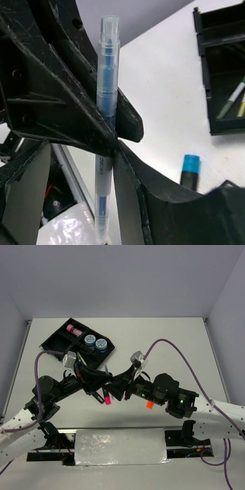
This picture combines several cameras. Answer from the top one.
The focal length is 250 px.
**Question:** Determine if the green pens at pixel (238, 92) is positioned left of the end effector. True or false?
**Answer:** false

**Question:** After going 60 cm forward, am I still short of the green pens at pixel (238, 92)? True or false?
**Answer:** false

